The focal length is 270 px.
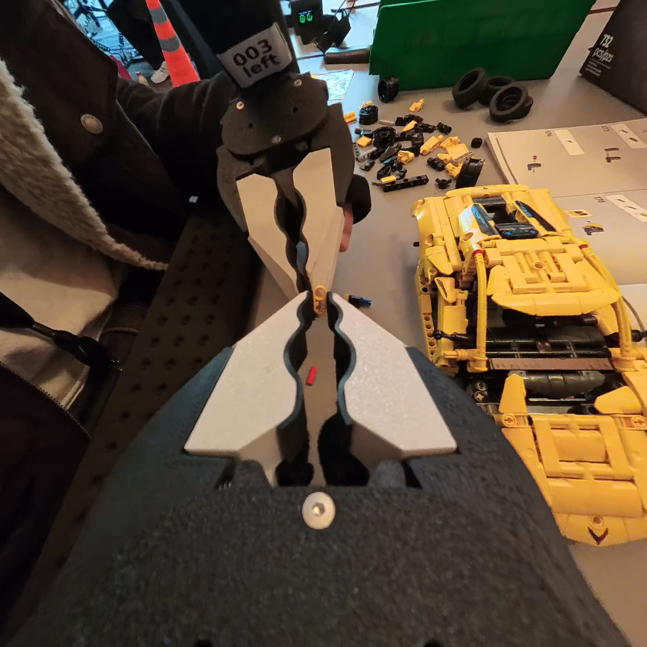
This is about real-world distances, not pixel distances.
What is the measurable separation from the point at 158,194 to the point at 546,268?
0.37 meters

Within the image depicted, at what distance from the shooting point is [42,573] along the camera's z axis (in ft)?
0.53

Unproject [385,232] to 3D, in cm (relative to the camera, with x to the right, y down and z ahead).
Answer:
(6.8, -10.1, 30.0)

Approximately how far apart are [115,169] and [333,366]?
28.5 centimetres

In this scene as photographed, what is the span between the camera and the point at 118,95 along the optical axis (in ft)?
0.95

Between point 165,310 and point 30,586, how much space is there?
192 mm

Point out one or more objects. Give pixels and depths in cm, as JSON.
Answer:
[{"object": "green bin", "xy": [472, 38], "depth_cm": 39.3}]

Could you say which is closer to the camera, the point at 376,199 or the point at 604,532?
the point at 604,532

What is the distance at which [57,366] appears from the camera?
25.0cm

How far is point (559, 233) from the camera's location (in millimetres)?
187

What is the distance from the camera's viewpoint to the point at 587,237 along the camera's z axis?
23.9 centimetres

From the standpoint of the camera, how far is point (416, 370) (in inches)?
3.38

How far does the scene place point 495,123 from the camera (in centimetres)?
38.1

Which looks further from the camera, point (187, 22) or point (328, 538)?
point (187, 22)

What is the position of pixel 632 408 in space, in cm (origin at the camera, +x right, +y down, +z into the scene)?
(16.8, 4.6, 14.7)

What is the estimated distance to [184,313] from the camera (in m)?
0.25

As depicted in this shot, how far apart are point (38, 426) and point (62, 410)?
0.064ft

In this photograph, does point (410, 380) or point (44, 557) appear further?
point (44, 557)
